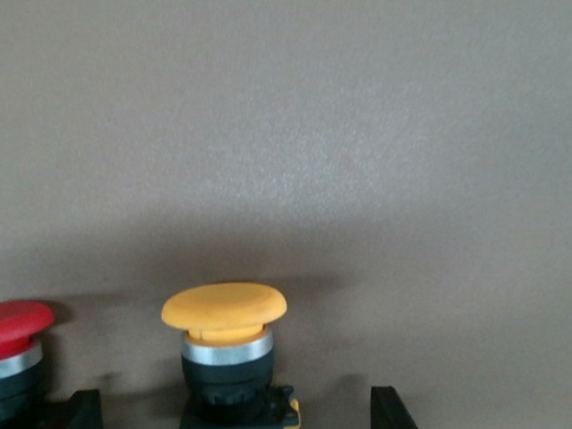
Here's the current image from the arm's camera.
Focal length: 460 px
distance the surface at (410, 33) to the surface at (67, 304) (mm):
157
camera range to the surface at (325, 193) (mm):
166
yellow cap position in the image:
(225, 311)
